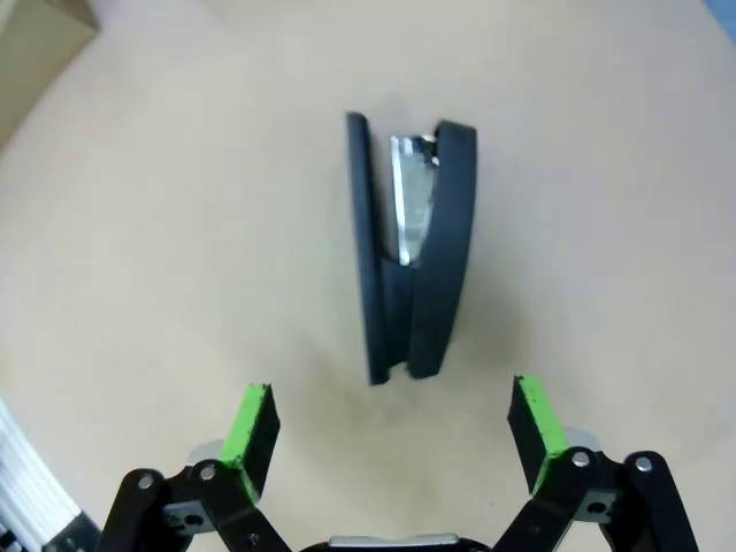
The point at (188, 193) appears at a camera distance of 20.9 cm.
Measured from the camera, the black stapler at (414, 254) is 17.8 cm away.
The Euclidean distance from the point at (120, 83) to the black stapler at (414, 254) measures 20.8 cm.
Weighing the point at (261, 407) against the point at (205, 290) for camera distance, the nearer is the point at (261, 407).
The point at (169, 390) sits 22.4 cm from the camera.
